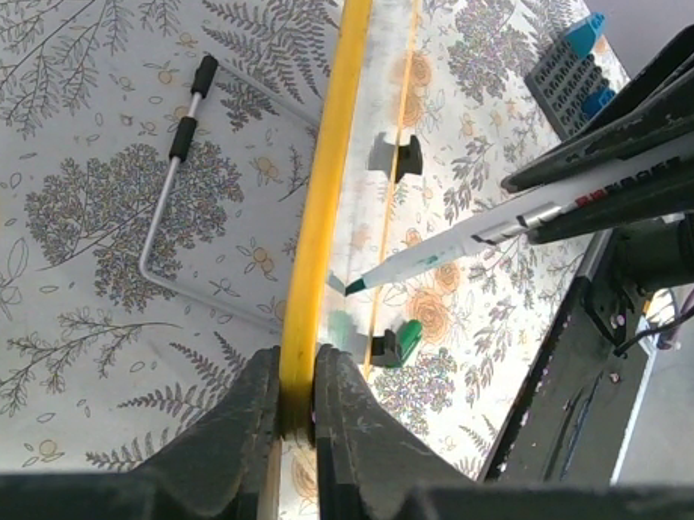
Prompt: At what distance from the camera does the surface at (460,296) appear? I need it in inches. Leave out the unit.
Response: 20.0

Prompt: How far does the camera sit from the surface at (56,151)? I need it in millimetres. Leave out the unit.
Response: 331

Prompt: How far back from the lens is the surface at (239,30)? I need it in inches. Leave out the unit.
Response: 17.0

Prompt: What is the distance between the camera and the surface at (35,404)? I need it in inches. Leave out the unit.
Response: 11.6

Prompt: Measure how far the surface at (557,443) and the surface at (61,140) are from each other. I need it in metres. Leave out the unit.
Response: 0.439

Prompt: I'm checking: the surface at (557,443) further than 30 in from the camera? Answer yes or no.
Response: No.

